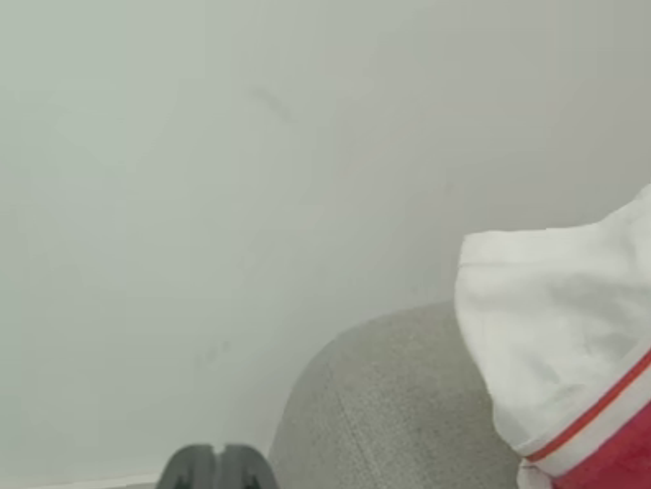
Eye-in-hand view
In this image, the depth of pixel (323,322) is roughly 75.6 centimetres.
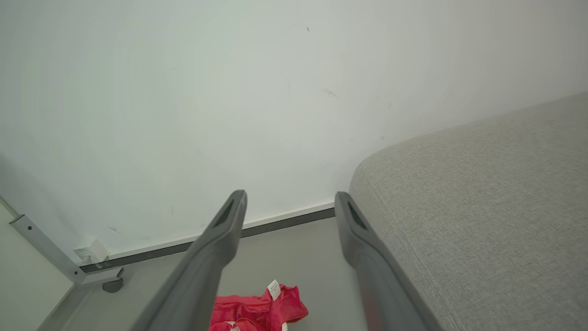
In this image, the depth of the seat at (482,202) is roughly 24.9 centimetres.
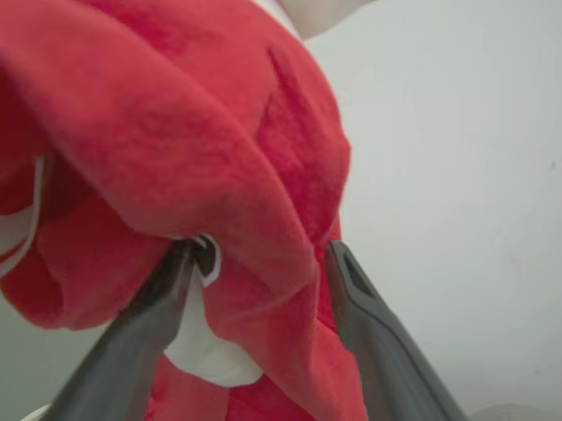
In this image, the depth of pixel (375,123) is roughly 60.9 centimetres.
